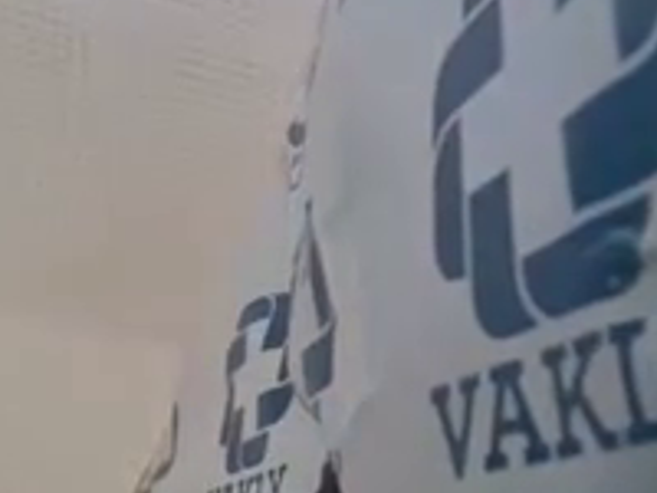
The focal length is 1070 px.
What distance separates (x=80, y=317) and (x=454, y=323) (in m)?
0.273

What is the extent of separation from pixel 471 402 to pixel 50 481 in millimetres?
251

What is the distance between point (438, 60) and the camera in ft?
0.251

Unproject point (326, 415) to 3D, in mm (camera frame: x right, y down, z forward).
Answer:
(0, 15, 92)

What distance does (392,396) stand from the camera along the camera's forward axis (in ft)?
0.250

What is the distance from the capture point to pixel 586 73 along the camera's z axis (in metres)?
0.063

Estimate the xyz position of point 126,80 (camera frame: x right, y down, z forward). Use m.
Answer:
(-0.051, -0.042, 0.286)

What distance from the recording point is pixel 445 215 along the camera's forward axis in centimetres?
7.3

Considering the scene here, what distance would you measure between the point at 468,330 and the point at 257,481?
47 mm

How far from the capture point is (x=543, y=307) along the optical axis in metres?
0.064

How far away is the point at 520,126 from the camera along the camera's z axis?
6.8cm

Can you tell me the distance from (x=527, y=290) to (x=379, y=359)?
0.017 metres

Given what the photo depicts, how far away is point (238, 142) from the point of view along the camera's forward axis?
0.296 meters

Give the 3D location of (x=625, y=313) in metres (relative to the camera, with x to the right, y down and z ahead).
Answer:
(0.017, 0.004, 0.059)

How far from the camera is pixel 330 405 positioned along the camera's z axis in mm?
91

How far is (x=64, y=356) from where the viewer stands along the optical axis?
12.79 inches

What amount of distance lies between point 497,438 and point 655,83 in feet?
0.079
